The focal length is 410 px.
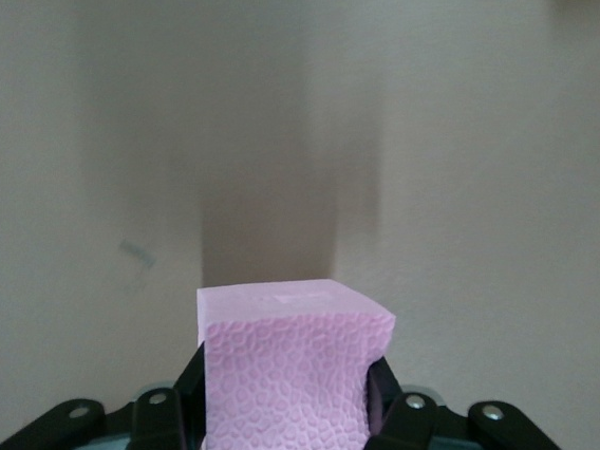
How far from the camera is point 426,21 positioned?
194mm

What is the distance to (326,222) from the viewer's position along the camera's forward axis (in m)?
0.21

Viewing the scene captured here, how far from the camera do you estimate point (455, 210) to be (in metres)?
0.21

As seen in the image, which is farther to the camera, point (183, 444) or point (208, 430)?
point (208, 430)

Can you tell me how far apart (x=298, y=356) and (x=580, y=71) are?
19.2 cm

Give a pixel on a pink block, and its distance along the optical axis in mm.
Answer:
(287, 376), 134 mm

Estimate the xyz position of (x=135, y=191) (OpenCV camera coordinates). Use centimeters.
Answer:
(-8.4, -1.7, 21.3)

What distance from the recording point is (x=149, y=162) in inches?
8.26

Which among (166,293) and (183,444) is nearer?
(183,444)

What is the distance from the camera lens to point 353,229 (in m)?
0.21

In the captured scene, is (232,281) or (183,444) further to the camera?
(232,281)

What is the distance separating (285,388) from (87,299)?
5.56 inches

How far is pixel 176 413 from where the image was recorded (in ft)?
0.36

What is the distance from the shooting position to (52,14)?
0.658 feet

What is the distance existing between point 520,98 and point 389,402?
0.532ft

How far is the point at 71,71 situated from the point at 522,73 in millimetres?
222

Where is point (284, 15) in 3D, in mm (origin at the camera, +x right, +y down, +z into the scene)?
(-7, -101, 196)

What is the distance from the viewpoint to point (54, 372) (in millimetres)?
230
